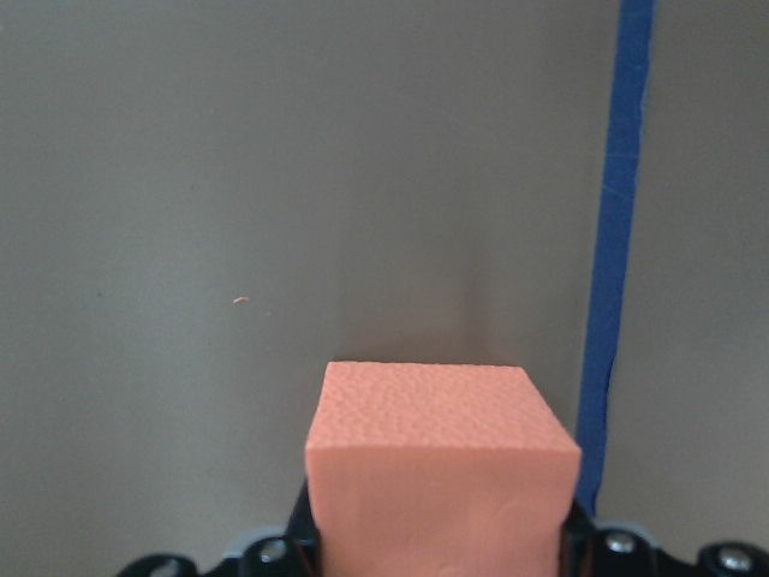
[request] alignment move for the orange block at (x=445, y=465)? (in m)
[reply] 0.001 right, then 0.026 up
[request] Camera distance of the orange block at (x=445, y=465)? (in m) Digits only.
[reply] 0.117
